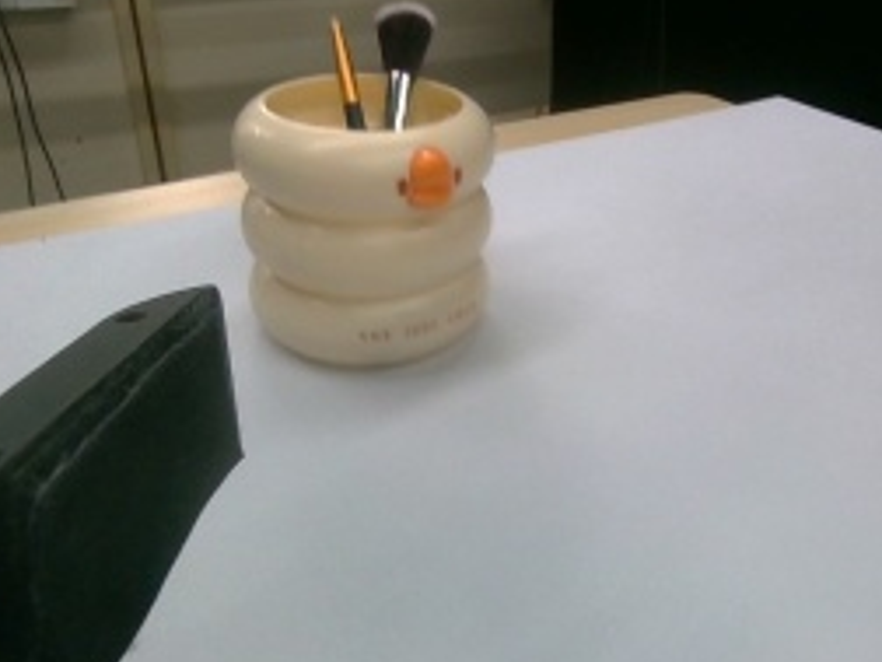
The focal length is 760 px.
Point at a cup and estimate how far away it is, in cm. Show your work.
Position in the image: (365, 211)
Opposite edges: (244, 219), (488, 227)
Apparent size = √((488 − 244)² + (227 − 219)²) = 244 px
Actual size ≈ 9.5 cm
Depth = focal length × actual size ÷ apparent size = 760 × 9.5 ÷ 244 = 29.6 cm
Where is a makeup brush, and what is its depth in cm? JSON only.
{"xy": [400, 22], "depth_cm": 32.0}
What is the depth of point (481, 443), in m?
0.28
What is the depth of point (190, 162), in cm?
151.3
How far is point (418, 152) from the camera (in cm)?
26.8
